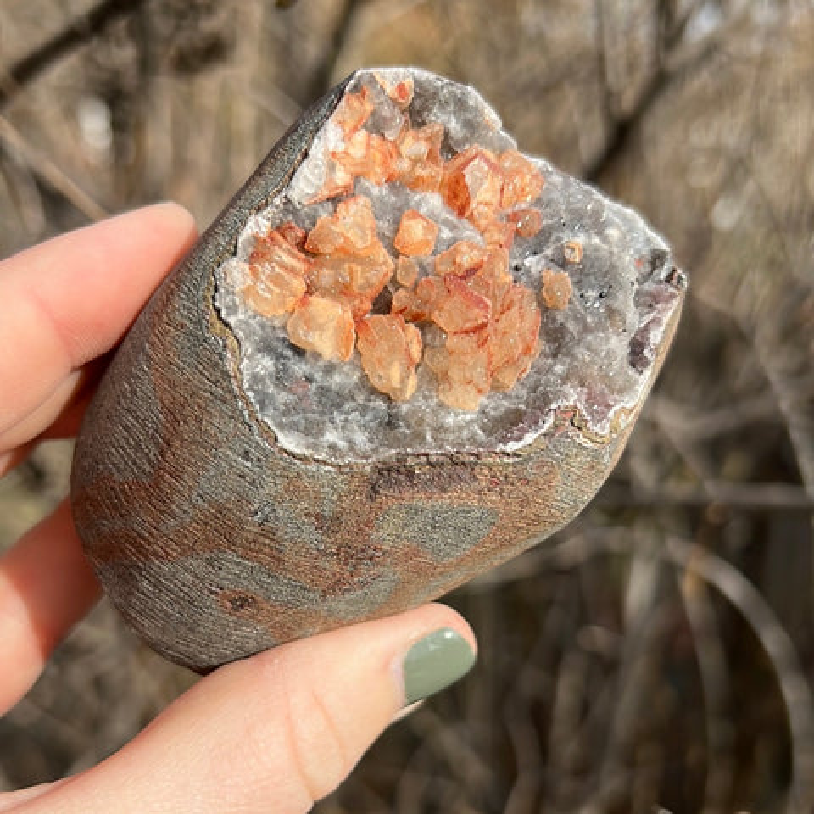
Query: Let me know whether the rock specimen near <368, 375> is farther from the camera than 16 cm.
Result: Yes.
Query: distance from camera to pixel <263, 217>? Reply in plain English.
Result: Pixel <263, 217> sits about 19.5 cm away.
Query: I'm wondering how far pixel <582, 472> is from the rock specimen near <368, 375>. Reply in plain English.
Result: That's roughly 3.6 cm.
Query: From this vantage point, how far off is pixel <116, 451>? Reply in plain English.
Result: 20.6 cm from the camera.
Query: Based on this photo, what's the distance between pixel <467, 167> and pixel <263, 217>? Reply in plain English.
Result: ~3.4 cm
